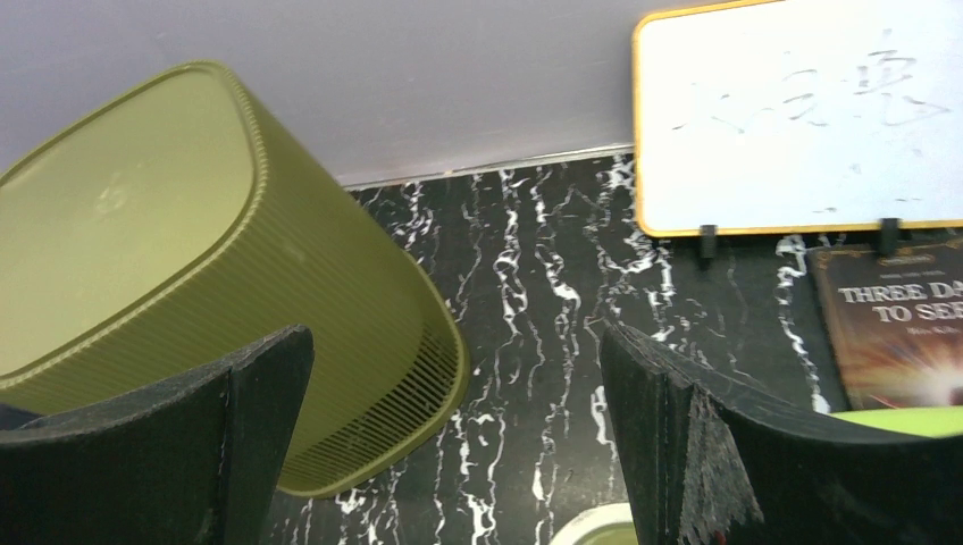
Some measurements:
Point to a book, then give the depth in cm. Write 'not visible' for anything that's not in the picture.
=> <897, 341>, 40.0 centimeters
